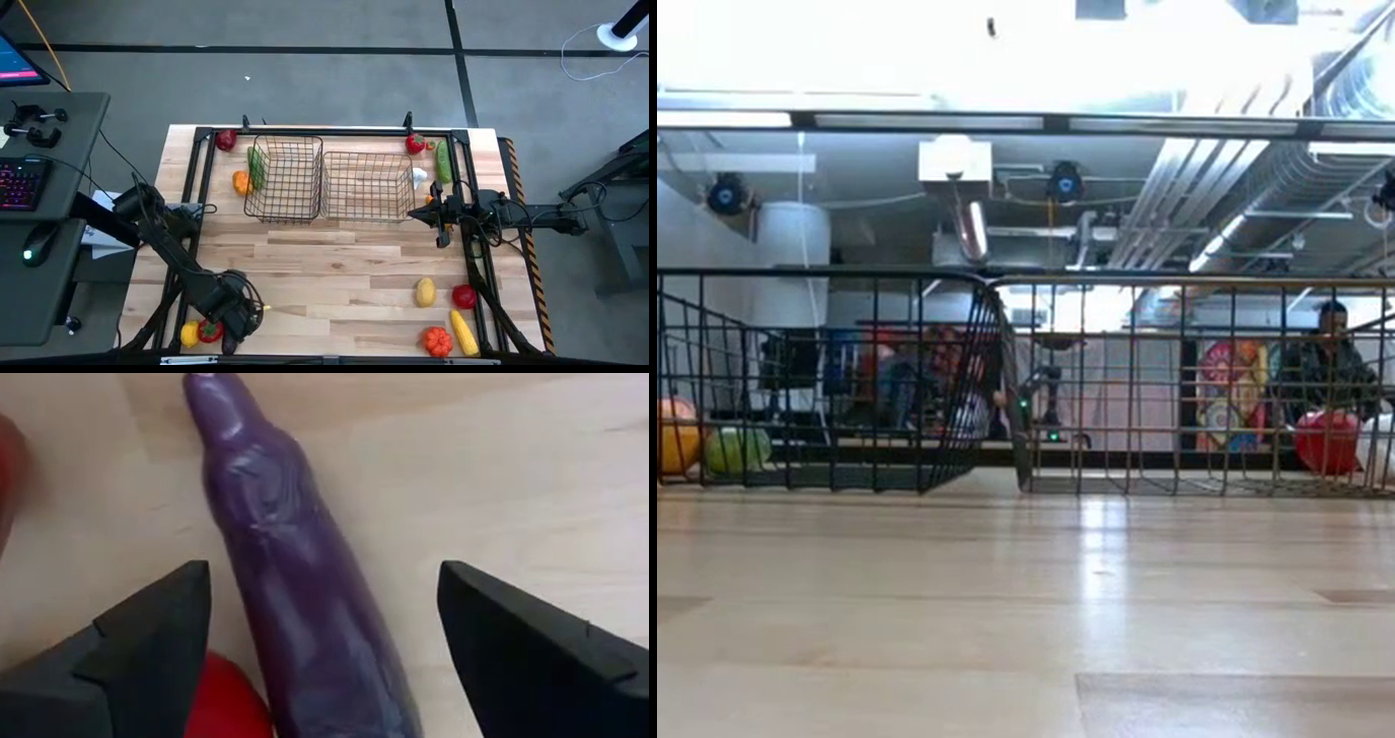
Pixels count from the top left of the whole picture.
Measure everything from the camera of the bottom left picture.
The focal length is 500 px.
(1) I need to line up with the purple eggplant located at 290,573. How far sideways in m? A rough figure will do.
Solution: I'd say 0.01m left.
